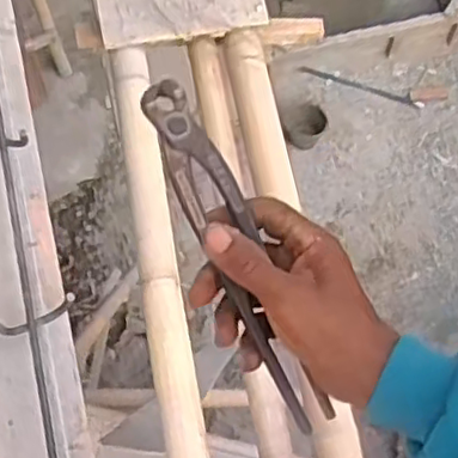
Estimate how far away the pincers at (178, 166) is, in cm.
43.9
